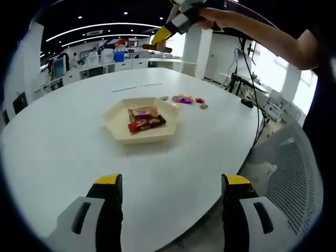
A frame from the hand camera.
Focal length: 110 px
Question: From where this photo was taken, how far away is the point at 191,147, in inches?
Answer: Approximately 9.5 inches

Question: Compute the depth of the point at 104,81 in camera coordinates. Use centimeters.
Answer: Approximately 60.5 centimeters

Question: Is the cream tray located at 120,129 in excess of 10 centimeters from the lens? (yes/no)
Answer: Yes

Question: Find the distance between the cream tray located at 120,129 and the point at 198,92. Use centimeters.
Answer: Approximately 44.8 centimeters

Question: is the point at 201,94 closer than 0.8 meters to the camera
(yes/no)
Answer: Yes

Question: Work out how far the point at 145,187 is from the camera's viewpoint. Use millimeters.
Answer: Approximately 159 millimeters

